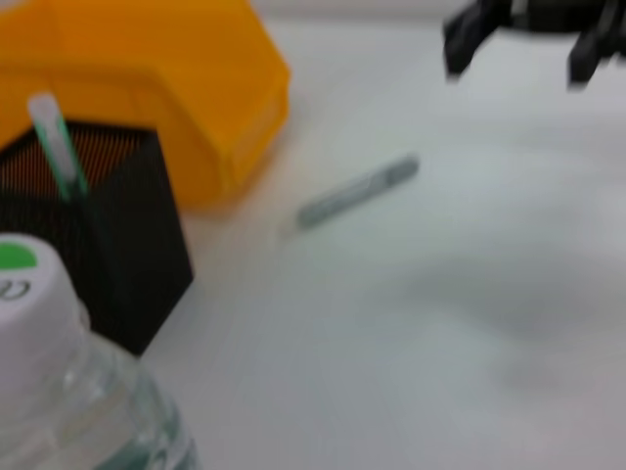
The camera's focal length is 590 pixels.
<question>closest to cam between the pen holder at pixel (108, 224) and the art knife at pixel (358, 191)?</question>
<answer>The pen holder is in front.</answer>
<question>How wide do my fingers need to spread to hold the art knife at pixel (358, 191)?</question>
<answer>17 millimetres</answer>
<question>Say the depth of the trash can at pixel (147, 78).</question>
<answer>Close to 365 millimetres.</answer>
